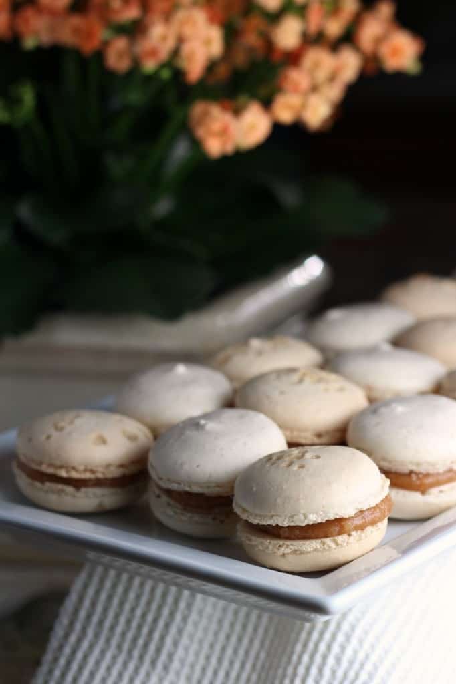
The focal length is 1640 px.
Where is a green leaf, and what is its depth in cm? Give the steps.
Position in the image: (141, 286)
Opposite edges: (63, 290), (214, 283)
Apparent size = √((214 − 63)² + (290 − 283)²) = 151 px
True size ≈ 7.1 cm
Distance from the camera = focal length × true size / apparent size = 1640 × 7.1 / 151 = 77.1 cm
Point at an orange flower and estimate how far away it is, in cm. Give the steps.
Position in the image: (214, 129)
Opposite edges: (198, 102), (228, 153)
Apparent size = √((228 − 198)² + (153 − 102)²) = 59 px
True size ≈ 2.4 cm
Distance from the camera = focal length × true size / apparent size = 1640 × 2.4 / 59 = 66.7 cm
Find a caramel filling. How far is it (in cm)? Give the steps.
Position in the image: (333, 524)
Opposite edges: (255, 526), (390, 511)
Apparent size = √((390 − 255)² + (526 − 511)²) = 136 px
True size ≈ 3.9 cm
Distance from the camera = focal length × true size / apparent size = 1640 × 3.9 / 136 = 47.0 cm
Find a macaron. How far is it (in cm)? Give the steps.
Position in the image: (311, 507)
Opposite edges: (240, 517), (388, 496)
Apparent size = √((388 − 240)² + (517 − 496)²) = 149 px
True size ≈ 4.3 cm
Distance from the camera = focal length × true size / apparent size = 1640 × 4.3 / 149 = 47.3 cm
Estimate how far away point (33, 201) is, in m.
0.79
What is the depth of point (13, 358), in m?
0.77
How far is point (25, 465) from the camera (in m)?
0.52
